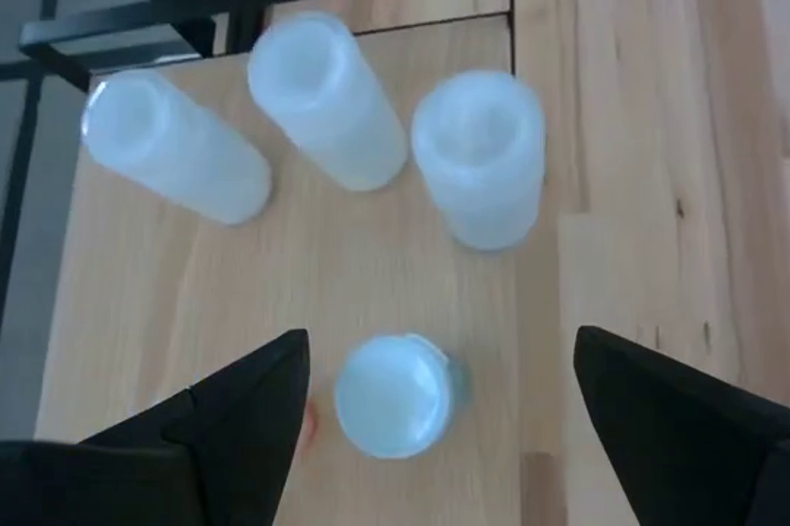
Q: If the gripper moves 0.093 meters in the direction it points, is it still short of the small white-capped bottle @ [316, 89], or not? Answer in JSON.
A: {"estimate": false}
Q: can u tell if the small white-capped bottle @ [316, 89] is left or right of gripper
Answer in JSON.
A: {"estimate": "left"}
